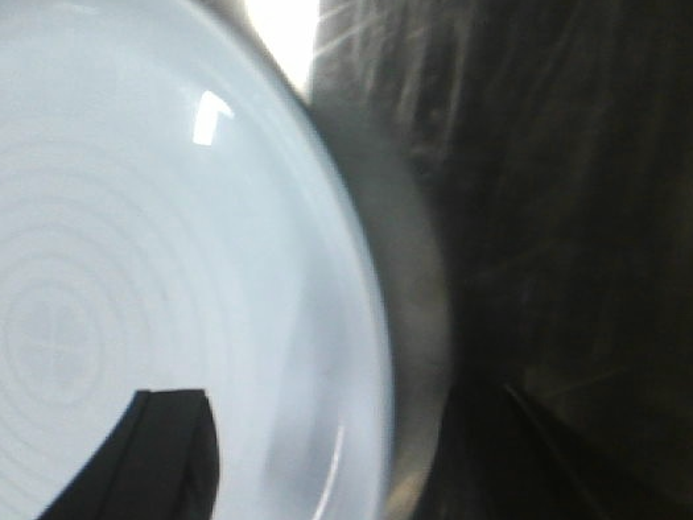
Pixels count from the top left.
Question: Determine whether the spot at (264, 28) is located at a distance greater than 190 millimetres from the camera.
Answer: No

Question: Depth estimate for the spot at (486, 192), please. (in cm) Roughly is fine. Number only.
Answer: 13

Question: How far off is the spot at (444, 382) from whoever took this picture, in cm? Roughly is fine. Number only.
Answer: 14

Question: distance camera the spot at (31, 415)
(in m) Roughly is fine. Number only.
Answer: 0.17

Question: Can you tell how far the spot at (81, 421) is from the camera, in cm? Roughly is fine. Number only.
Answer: 17

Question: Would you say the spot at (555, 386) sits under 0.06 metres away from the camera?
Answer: No

